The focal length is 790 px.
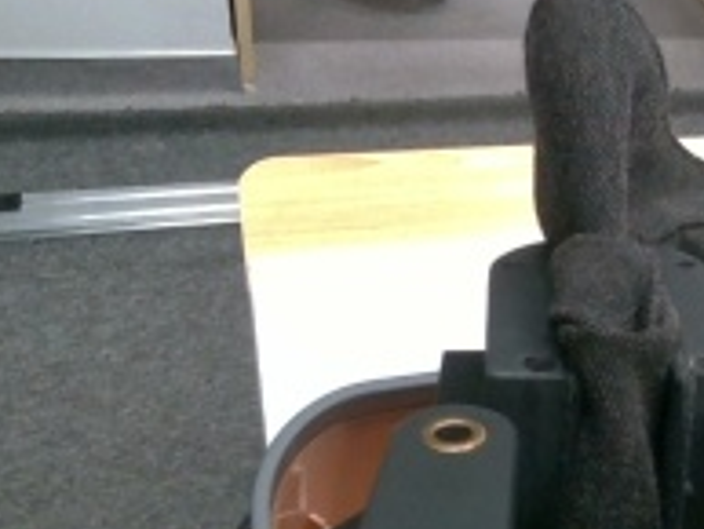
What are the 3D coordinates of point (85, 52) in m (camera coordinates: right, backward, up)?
(-0.427, -1.417, 0.350)

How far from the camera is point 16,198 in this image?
128.6 cm

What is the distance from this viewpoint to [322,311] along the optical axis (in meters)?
0.37

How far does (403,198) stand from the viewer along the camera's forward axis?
457mm

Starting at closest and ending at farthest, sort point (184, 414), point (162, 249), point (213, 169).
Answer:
point (184, 414), point (162, 249), point (213, 169)

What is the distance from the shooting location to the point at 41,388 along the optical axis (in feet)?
3.61

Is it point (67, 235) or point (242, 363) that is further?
point (67, 235)

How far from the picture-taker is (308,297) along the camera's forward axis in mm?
376

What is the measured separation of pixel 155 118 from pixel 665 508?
144.2cm

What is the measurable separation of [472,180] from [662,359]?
0.40 metres

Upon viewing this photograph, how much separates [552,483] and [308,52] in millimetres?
1593

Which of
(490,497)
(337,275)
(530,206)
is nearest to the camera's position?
(490,497)

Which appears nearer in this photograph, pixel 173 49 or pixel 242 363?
pixel 242 363

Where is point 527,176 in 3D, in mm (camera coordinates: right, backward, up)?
(107, -474, 54)

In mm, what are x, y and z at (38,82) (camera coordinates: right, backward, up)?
(-504, -1432, 302)

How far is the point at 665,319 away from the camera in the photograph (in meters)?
0.08

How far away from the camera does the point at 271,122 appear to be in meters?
1.45

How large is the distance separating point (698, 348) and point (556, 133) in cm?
4.1

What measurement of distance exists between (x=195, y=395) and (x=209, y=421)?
0.146ft

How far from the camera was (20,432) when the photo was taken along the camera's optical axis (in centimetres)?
105.7

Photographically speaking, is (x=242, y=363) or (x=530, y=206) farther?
(x=242, y=363)

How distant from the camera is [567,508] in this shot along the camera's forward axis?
0.08 meters

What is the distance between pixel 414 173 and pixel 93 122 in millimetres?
1078
